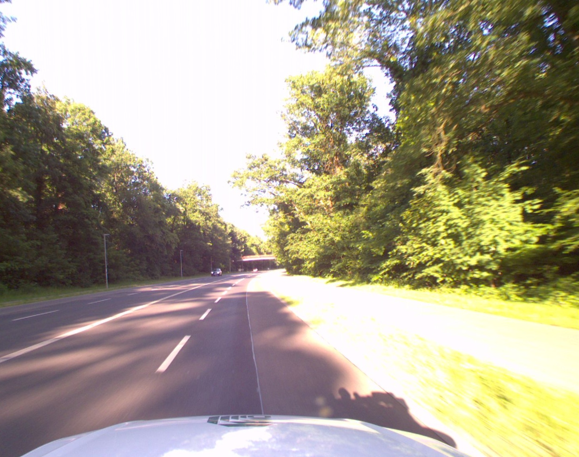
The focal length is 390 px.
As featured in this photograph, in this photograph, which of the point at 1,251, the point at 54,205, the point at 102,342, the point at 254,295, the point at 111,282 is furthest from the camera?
the point at 111,282

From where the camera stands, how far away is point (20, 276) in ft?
90.1

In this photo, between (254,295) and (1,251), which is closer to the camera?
(254,295)

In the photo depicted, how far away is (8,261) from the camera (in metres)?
24.3

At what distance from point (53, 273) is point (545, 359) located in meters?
37.0

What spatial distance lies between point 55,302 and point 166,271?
51.5 metres

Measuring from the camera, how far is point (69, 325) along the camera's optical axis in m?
10.1

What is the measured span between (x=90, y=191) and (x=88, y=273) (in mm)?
9291

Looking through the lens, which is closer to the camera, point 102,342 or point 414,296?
point 102,342

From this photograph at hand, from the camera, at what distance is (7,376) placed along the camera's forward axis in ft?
16.5

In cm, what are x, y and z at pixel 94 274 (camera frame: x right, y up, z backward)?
(-2076, -477, -3836)

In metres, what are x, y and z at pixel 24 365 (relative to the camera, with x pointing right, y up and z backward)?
(-4.30, -2.18, -5.59)

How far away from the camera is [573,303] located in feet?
37.7

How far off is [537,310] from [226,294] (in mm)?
16390

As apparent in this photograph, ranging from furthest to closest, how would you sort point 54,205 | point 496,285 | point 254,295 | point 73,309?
1. point 54,205
2. point 254,295
3. point 496,285
4. point 73,309

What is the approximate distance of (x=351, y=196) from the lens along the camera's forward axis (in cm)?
3846

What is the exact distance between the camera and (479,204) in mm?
14714

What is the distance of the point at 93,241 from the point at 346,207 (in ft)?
80.9

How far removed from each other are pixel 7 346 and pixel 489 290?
611 inches

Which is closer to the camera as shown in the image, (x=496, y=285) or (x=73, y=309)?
(x=73, y=309)

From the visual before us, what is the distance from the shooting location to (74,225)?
34.4 m

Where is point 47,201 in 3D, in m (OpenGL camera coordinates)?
(-23.97, 2.74, -35.85)

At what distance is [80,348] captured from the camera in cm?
706
